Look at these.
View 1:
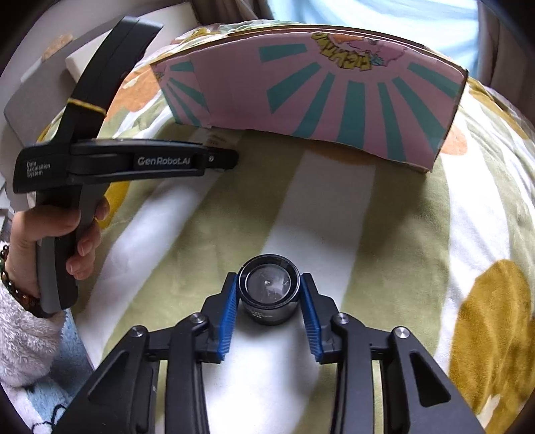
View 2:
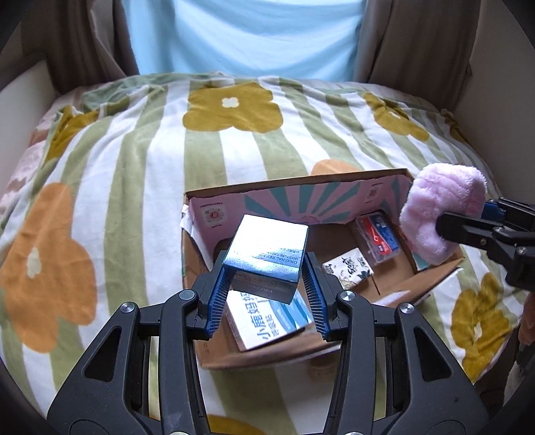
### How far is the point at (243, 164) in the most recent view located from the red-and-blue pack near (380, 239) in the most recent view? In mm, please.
249

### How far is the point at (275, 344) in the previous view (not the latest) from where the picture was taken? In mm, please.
106

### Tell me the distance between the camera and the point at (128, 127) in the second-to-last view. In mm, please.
302

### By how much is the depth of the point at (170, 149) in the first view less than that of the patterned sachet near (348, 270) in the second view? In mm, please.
143

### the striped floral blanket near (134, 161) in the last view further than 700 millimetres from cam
No.

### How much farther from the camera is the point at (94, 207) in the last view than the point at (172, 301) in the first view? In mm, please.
99

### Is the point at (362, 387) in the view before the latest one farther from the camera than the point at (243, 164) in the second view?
No.

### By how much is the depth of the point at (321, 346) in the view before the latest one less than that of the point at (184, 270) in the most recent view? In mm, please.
87

